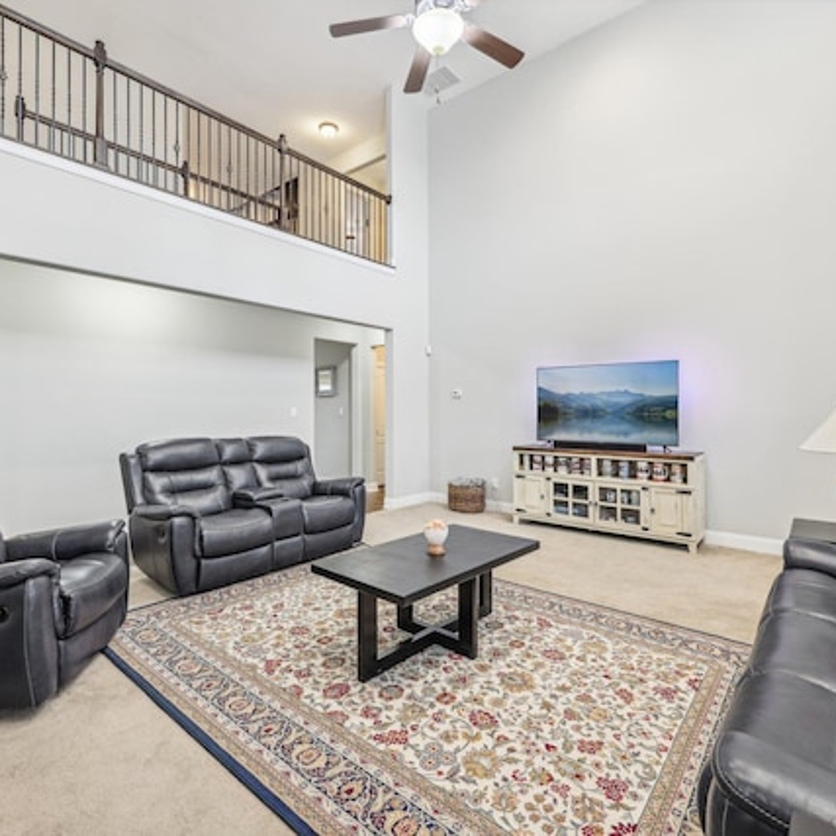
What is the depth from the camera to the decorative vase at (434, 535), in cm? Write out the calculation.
Edge pixels: (436, 519), (436, 556)
Real size across the view ≈ 19.0 cm
Size in the image = 556 - 519 = 37 px
Focal length ≈ 520 px
Distance from the camera = focal length · real size / size in the image = 520 · 19.0 / 37 = 267.0 cm
